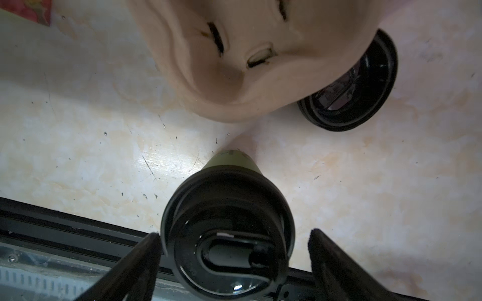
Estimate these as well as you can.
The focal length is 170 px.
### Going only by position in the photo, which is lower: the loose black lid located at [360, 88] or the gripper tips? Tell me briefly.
In the photo, the gripper tips appear lower than the loose black lid located at [360, 88].

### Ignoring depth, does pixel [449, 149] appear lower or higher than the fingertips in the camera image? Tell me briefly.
Pixel [449, 149] is higher in the camera image.

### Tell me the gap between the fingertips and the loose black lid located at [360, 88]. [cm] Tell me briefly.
Around 19.6 centimetres, I'd say.

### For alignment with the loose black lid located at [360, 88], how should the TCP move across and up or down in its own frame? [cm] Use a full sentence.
Move the gripper 14.0 centimetres to the right and 5.5 centimetres up.

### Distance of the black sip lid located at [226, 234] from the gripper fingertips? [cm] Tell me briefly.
That's about 0.4 centimetres.

